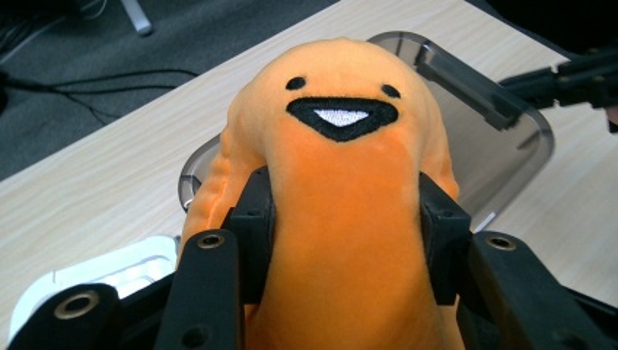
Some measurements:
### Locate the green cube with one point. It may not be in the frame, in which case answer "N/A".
N/A

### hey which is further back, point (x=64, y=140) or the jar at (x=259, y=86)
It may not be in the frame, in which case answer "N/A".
N/A

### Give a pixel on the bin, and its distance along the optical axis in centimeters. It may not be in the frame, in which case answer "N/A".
(x=525, y=137), 23.2 centimeters

